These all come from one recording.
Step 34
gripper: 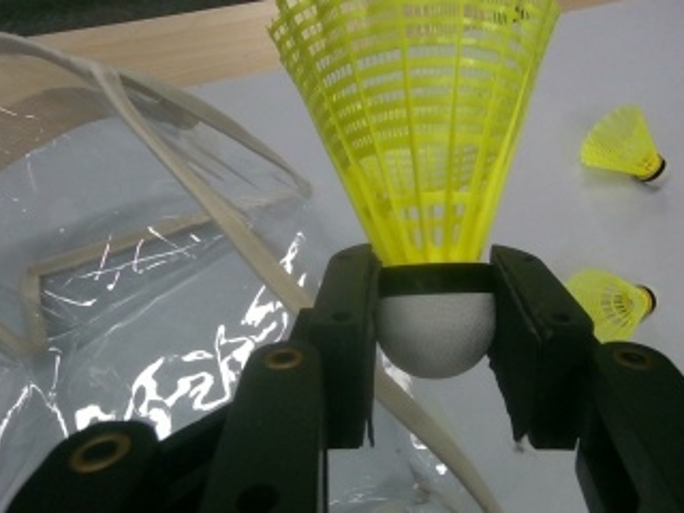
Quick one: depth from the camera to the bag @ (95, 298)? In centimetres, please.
33.5 cm
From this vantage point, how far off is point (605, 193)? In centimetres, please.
41.5 cm
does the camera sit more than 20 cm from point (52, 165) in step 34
yes
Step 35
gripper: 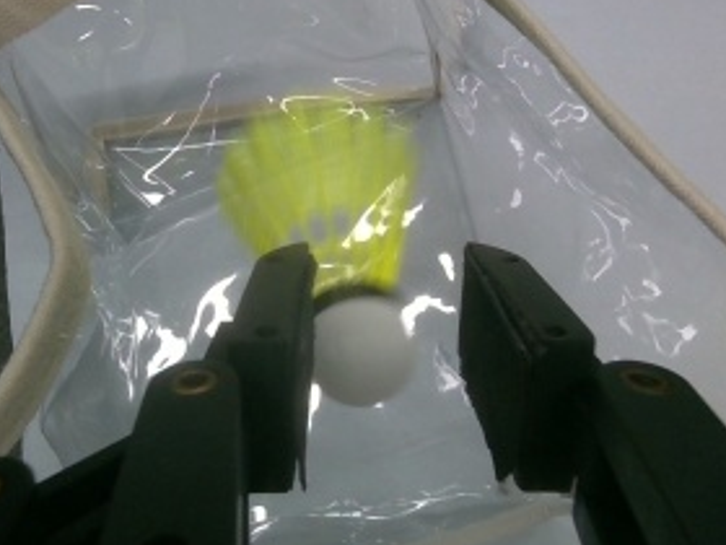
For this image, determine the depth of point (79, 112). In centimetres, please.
28.8 cm
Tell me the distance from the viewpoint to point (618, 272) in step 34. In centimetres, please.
38.8 cm
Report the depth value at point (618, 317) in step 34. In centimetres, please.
33.9 cm
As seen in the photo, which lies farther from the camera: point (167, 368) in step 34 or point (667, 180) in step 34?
point (667, 180) in step 34
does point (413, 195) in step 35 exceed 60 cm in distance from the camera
no
